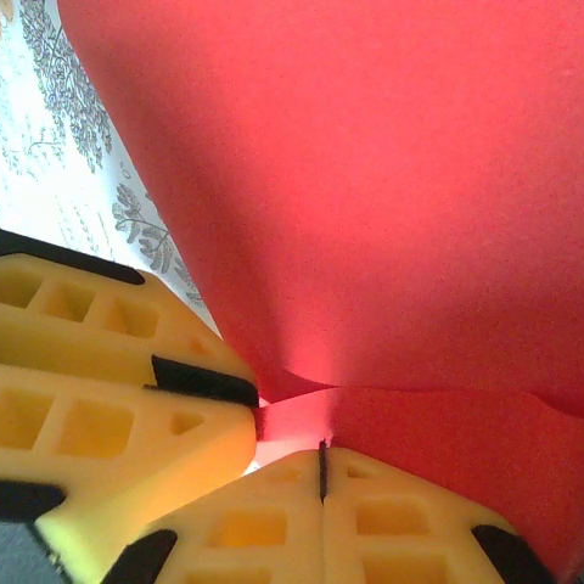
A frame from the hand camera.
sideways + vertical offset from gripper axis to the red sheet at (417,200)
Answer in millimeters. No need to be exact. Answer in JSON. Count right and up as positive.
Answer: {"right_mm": 11, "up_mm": 57}
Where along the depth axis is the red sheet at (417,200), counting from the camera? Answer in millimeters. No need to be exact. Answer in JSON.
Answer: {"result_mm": 58}
